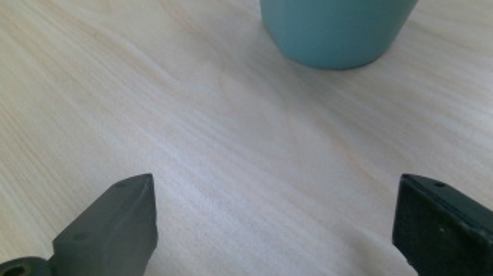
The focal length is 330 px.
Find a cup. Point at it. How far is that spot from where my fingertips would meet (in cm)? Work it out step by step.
Where the fingertips would meet: at (272, 191), depth ≈ 11.2 cm
Cup: at (333, 28), depth ≈ 14.1 cm
Ahead = object depth - fingertip depth = 14.1 - 11.2 = 2.9 cm
Right of the fingertips ≈ 2.8 cm
Down from the fingertips ≈ -6.8 cm
Total distance = √(ahead² + right² + down²) = √(2.9² + 2.8² + (-6.8)²) = 7.9 cm
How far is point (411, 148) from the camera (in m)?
0.14
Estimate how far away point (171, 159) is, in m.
0.14
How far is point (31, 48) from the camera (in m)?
0.18
